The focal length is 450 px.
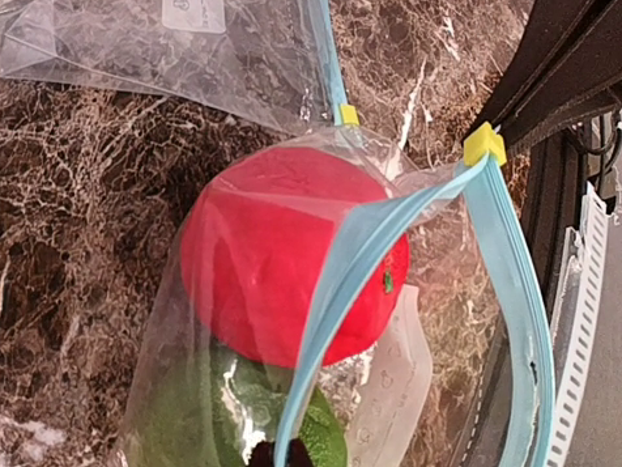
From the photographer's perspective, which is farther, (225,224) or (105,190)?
(105,190)

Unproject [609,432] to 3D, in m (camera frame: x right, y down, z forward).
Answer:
(0.267, 0.175, 0.311)

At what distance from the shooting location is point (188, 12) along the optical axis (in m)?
0.209

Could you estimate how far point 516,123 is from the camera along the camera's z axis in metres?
0.117

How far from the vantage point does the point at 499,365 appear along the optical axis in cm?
25.8

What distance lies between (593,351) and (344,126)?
28.0 cm

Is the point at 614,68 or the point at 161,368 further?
the point at 161,368

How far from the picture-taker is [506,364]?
26.2cm

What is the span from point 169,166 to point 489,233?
13.6 centimetres

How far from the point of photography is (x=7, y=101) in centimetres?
15.7

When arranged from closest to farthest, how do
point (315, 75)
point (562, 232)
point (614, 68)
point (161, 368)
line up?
point (614, 68) → point (161, 368) → point (315, 75) → point (562, 232)

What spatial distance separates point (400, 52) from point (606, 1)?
194mm

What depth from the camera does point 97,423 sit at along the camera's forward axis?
0.493 feet

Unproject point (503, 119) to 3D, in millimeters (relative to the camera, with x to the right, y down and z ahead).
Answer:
(57, -32, 120)

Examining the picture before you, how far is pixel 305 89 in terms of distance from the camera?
0.750 feet

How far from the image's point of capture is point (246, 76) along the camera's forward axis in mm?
216

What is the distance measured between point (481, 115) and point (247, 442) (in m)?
0.118

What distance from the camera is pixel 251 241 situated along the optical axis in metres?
0.123

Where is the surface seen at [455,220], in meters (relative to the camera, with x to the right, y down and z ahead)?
(0.088, -0.008, 0.264)

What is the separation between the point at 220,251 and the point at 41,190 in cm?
9.1

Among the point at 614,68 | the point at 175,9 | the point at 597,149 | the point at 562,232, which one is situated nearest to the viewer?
the point at 614,68

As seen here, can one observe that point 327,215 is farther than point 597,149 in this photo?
No

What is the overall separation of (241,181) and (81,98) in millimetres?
100
